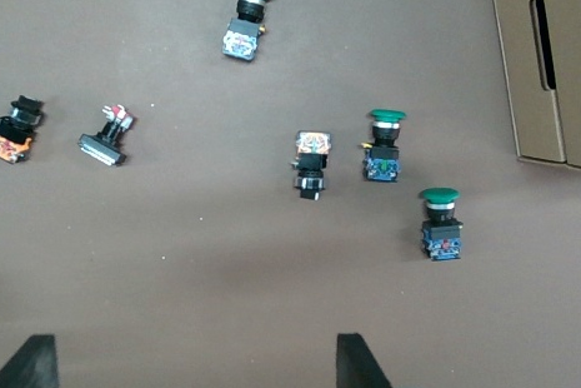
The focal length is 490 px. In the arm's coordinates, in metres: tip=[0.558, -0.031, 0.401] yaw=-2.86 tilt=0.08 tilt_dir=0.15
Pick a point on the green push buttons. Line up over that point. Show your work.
Green push buttons: at (376, 145)
Where the gripper would land: (241, 188)
Gap right in the image ≈ 0.151 m
Gap up in the image ≈ 0.049 m
Image right, in the arm's axes = (cos(yaw), sin(yaw)) = (cos(-2.86), sin(-2.86)) = (-0.961, -0.278)
Image up, in the arm's axes = (-sin(yaw), cos(yaw)) = (0.278, -0.961)
Move = gap right · image right + gap up · image up = 0.151 · (-0.961, -0.278) + 0.049 · (0.278, -0.961) = (-0.131, -0.089) m
Target = tip + move = (0.558, -0.031) + (-0.131, -0.089) = (0.427, -0.120) m
Distance to move = √((-0.131)² + (-0.089)²) = 0.158 m
Already lined up (within 0.02 m)? 0.158 ≥ 0.02, so no
